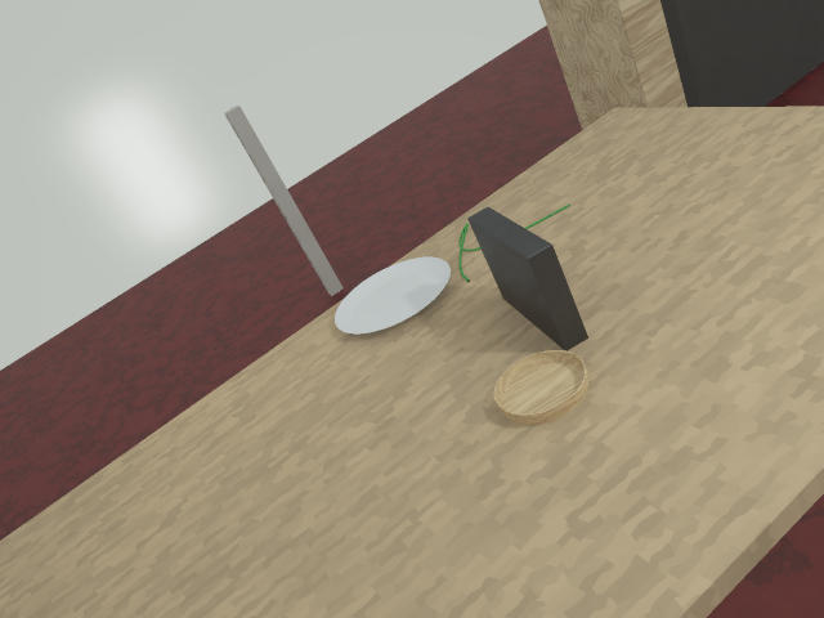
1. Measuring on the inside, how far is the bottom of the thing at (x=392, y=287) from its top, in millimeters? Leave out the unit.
13
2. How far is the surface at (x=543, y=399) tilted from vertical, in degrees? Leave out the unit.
90
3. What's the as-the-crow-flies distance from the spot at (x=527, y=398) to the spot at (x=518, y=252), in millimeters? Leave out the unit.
170
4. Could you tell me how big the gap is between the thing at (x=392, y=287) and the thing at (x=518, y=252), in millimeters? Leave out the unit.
110
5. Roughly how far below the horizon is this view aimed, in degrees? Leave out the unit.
27
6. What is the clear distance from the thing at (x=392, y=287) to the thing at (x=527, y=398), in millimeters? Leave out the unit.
255
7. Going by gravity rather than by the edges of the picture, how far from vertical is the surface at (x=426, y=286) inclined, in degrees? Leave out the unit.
90
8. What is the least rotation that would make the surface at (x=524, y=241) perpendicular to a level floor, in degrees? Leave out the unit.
90
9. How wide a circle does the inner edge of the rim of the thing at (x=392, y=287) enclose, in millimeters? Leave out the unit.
209
